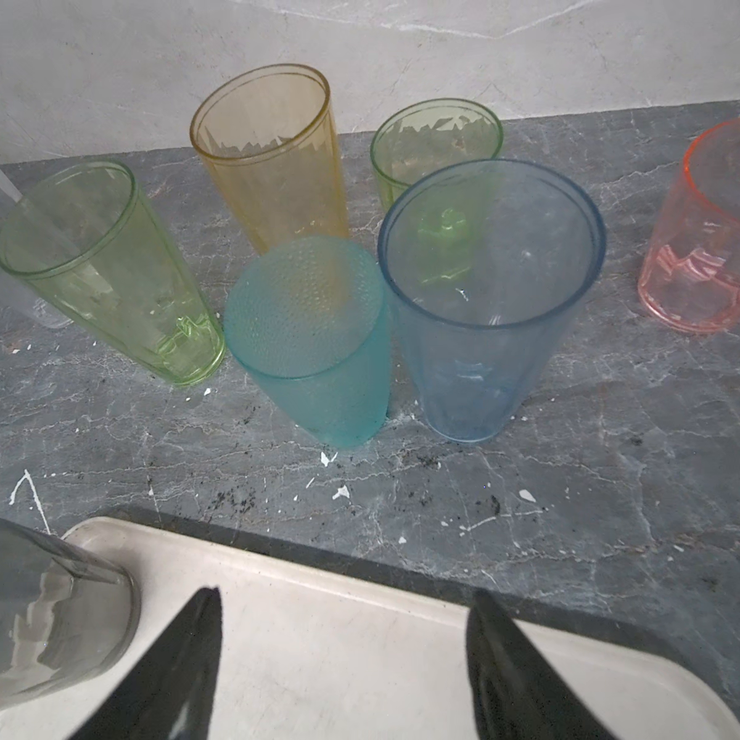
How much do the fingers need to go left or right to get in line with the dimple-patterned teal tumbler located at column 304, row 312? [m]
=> left 0.015 m
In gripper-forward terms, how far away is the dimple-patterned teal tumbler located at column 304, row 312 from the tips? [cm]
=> approx. 12.5 cm
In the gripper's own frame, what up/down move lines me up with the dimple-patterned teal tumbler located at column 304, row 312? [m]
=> up 0.023 m
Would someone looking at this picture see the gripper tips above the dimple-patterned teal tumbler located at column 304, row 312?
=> no
